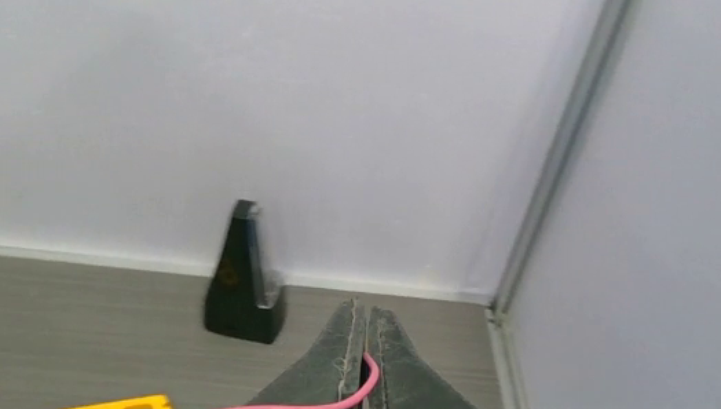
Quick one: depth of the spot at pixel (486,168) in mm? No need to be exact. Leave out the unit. 843
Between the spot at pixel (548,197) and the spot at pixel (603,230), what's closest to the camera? spot at pixel (603,230)
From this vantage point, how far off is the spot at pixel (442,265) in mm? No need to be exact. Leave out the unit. 947
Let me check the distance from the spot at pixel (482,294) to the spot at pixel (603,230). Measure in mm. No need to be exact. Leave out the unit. 326
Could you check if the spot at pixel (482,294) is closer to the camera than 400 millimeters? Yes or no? no
